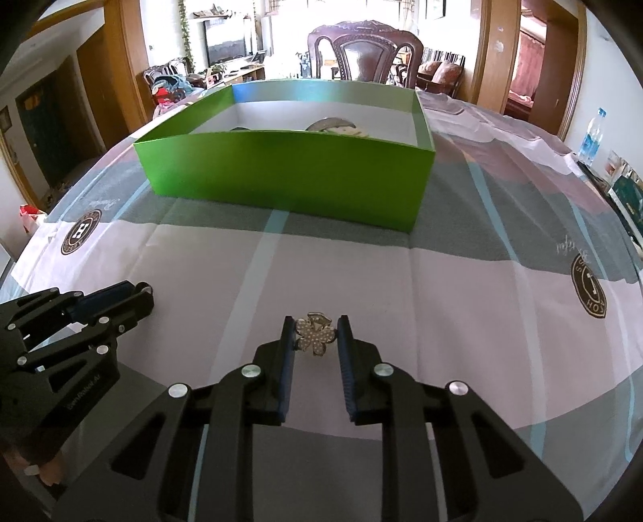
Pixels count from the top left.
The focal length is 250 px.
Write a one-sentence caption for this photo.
A black gripper holds a small flower-shaped brooch over a striped tablecloth, with a green box behind it.

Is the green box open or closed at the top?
Open at the top

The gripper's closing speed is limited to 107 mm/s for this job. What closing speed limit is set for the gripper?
107 mm/s

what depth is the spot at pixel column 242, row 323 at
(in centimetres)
Along the camera's viewing axis, the spot at pixel column 242, row 323 is 14.4 cm out.

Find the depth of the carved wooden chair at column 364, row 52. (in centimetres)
The image puts the carved wooden chair at column 364, row 52 at a depth of 68.0 cm.

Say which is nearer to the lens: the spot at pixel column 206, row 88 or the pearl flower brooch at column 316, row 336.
Checking the spot at pixel column 206, row 88 against the pearl flower brooch at column 316, row 336, the one with less depth is the pearl flower brooch at column 316, row 336.

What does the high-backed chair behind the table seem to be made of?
Dark carved wood

